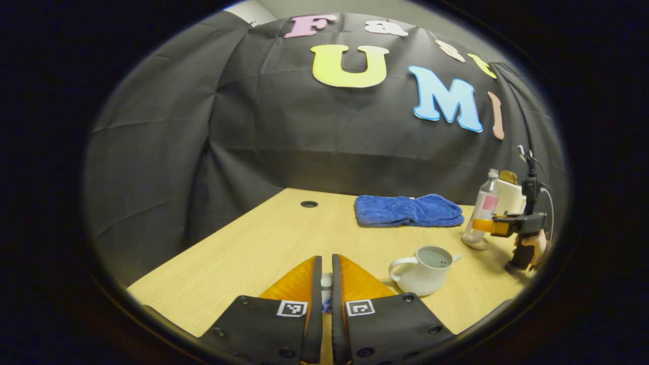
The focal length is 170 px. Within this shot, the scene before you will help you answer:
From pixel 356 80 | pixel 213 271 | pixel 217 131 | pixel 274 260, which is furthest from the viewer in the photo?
pixel 217 131

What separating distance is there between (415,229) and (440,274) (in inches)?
10.67

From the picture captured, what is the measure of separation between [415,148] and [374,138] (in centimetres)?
17.9

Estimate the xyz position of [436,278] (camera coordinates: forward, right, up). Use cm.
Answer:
(14.2, 14.5, -13.5)

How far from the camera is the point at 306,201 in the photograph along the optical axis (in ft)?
1.945

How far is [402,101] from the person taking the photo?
525 millimetres

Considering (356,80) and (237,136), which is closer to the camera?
(356,80)

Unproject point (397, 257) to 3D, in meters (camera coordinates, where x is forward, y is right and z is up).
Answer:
(0.277, 0.146, -0.163)

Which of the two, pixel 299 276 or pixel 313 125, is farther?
pixel 313 125

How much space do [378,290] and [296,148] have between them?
63.0cm

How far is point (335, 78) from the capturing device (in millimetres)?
523

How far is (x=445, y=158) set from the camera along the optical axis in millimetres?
557

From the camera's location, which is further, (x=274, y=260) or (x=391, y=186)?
(x=391, y=186)

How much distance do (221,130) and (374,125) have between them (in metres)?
0.698

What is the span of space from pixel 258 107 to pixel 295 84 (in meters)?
0.196

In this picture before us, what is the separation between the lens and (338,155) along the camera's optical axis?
626 mm

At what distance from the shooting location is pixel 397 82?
1.648 feet

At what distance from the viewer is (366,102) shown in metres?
0.549

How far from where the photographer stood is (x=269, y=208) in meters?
0.500

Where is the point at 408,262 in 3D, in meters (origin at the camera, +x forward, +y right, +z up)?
(0.176, 0.113, -0.116)

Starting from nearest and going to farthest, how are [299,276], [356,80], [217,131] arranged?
[299,276] < [356,80] < [217,131]

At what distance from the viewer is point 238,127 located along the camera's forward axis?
0.615 meters

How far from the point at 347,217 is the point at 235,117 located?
2.238 ft
